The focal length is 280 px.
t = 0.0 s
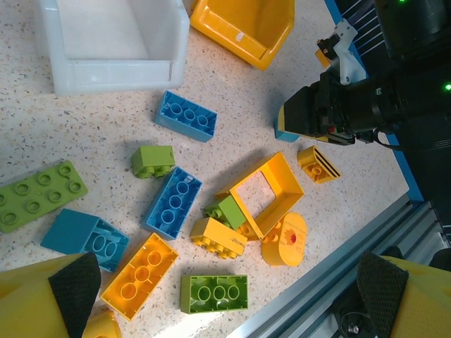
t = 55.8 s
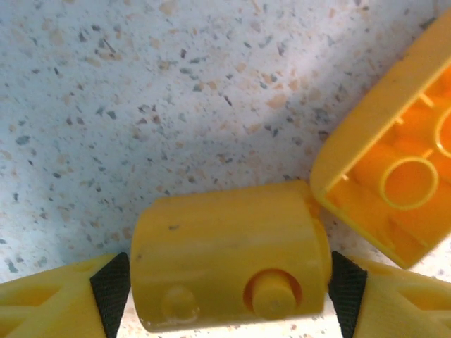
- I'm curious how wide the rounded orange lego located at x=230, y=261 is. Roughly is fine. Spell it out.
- Forty-seven millimetres
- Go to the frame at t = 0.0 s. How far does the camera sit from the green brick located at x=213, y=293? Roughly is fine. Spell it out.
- Two hundred fifty-four millimetres
